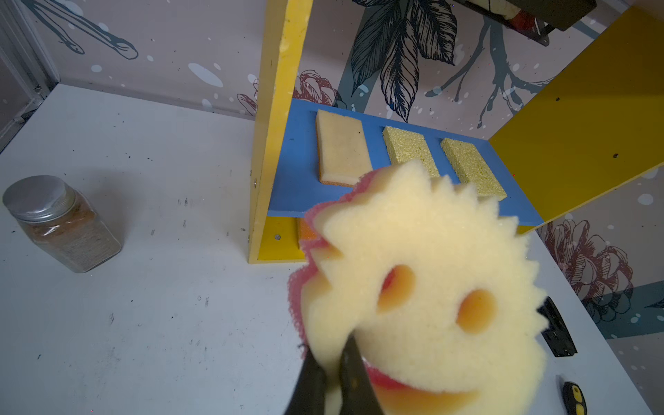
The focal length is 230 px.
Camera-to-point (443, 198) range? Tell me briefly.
Close to 3 inches.
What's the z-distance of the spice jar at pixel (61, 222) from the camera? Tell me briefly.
9 inches, roughly.
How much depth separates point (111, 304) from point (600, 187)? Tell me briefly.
Approximately 3 inches.
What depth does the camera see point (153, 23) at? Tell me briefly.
Somewhere near 16 inches.
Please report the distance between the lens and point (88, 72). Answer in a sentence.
Its depth is about 17 inches.
